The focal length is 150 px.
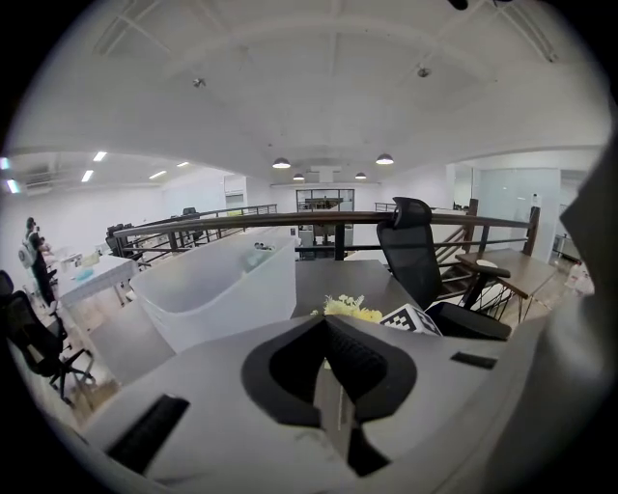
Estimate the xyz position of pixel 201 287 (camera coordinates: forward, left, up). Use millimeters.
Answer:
(326, 320, -122)

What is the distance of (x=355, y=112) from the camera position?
2.818 meters

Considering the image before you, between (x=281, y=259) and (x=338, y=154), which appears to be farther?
(x=338, y=154)

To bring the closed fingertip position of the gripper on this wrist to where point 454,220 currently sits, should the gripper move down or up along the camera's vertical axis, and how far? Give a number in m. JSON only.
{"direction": "up", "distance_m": 0.201}

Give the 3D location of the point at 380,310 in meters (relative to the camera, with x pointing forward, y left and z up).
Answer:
(0.429, -0.202, -0.221)

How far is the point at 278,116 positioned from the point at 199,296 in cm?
423.0

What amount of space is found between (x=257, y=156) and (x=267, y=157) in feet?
1.872

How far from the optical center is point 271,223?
0.870 m

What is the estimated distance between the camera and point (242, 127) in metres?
3.094

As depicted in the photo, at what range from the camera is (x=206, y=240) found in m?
3.725

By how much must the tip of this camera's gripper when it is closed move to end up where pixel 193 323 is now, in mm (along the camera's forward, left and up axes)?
(15, 152, -41)

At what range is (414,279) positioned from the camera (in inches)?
25.76

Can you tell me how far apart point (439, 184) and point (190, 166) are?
8.094 meters

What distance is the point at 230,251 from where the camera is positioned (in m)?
0.449

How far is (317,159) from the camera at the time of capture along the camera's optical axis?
5.628 m

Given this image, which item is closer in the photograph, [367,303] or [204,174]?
[367,303]

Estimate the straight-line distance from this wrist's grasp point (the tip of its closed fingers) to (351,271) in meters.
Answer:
0.616

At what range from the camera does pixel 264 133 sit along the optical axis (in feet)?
11.590

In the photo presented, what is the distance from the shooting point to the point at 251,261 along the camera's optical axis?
49.9 centimetres

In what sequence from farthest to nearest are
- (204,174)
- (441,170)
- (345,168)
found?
1. (345,168)
2. (204,174)
3. (441,170)

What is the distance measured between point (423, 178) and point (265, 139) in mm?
4986

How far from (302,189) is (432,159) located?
5234mm

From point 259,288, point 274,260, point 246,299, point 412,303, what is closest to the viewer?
point 246,299

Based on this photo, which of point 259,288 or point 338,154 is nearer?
point 259,288

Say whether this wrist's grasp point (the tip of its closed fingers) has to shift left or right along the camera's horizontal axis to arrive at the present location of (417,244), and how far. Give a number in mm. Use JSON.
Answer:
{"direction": "right", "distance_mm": 534}

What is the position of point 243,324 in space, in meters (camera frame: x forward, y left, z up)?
(0.194, 0.116, -0.128)

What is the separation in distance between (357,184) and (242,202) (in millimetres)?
4953
